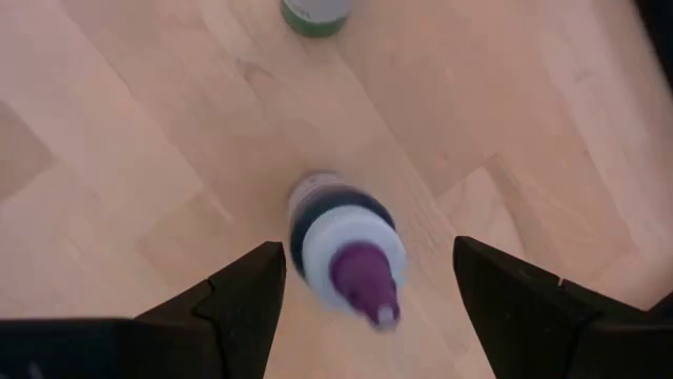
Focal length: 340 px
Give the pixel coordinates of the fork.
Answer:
No fork visible.
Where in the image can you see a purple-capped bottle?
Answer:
(347,247)
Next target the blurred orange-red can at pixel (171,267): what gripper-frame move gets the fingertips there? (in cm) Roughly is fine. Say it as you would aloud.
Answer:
No blurred orange-red can visible.
